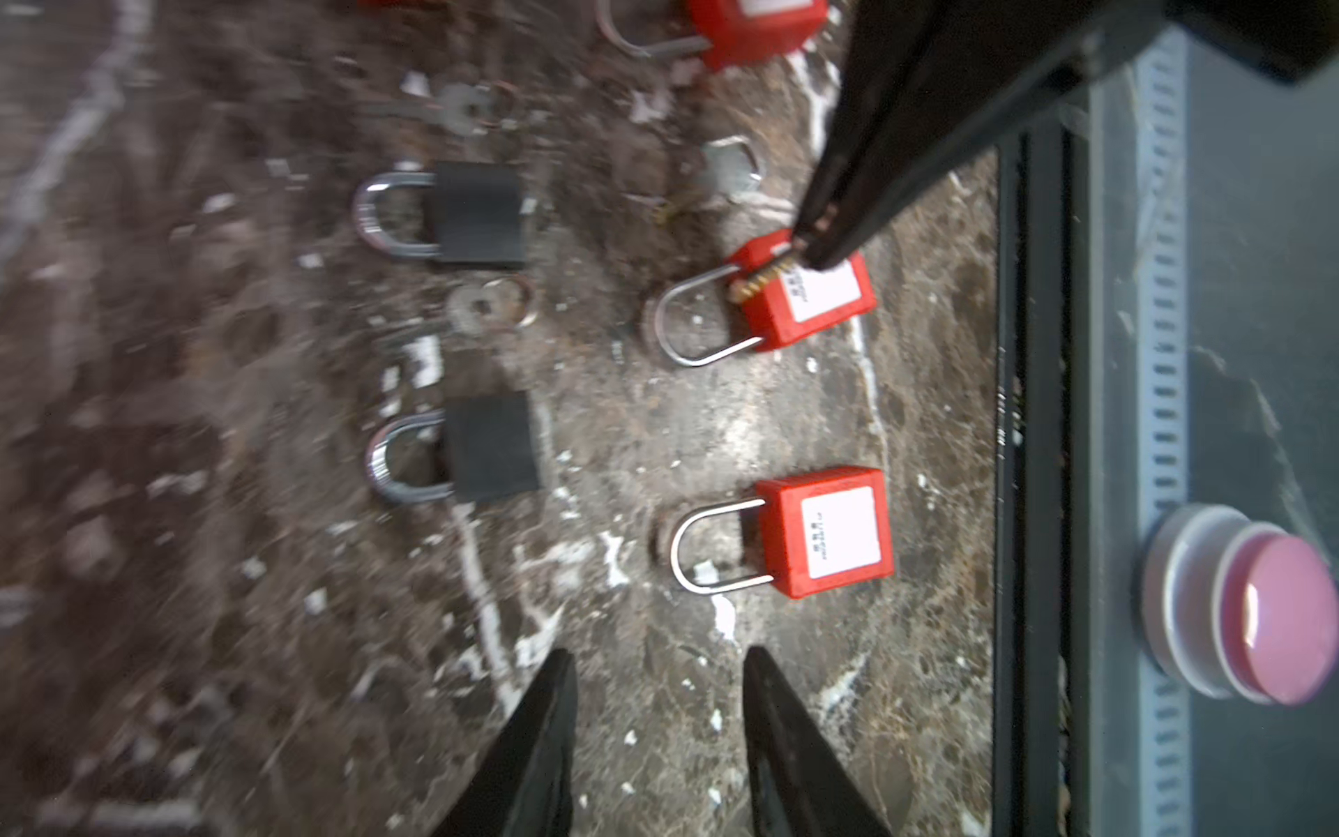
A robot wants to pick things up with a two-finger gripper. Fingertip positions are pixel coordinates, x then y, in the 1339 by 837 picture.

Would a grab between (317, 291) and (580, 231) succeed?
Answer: Yes

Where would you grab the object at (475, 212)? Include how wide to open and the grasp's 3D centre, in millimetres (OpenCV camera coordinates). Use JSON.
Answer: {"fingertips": [[441, 136], [451, 307]], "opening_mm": 54, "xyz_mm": [-70, -57, 158]}

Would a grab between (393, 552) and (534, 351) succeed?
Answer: Yes

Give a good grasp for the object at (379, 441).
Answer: [[451, 363], [460, 533]]

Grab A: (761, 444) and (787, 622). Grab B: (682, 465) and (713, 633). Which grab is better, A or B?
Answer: A

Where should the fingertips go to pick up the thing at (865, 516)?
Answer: [[768, 451], [786, 613]]

